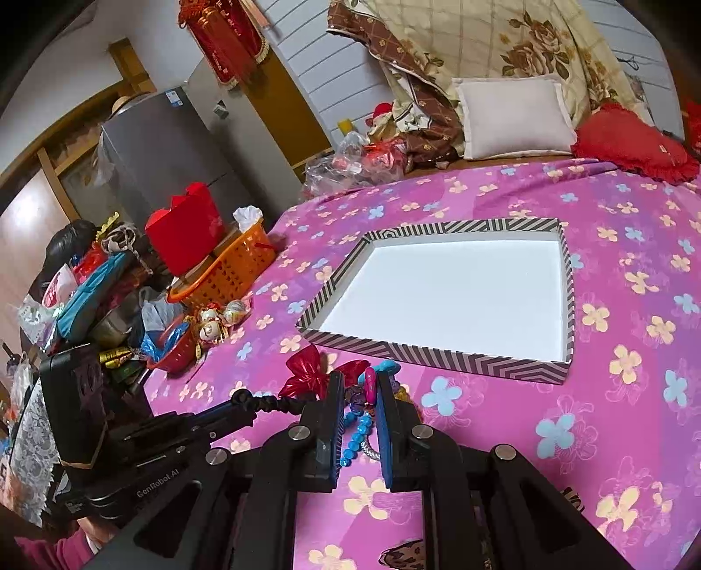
Looking through the camera, the spot at 249,418 is about 18.5 centimeters away.
The camera sees the spot at 391,286 at a depth of 38.6 centimeters.
Between the spot at 507,341 and the spot at 458,458, the one closer to the camera is the spot at 458,458.
A string stretched from the spot at 280,115 to the spot at 309,235 would measure 99.2 centimeters.
